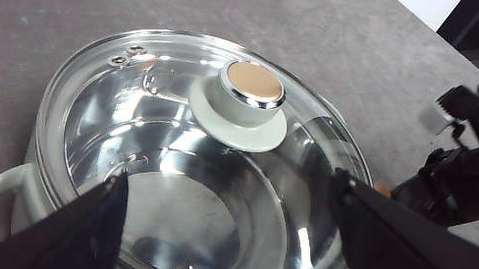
**Are my finger tips less than 10cm off from the lid?**
Nope

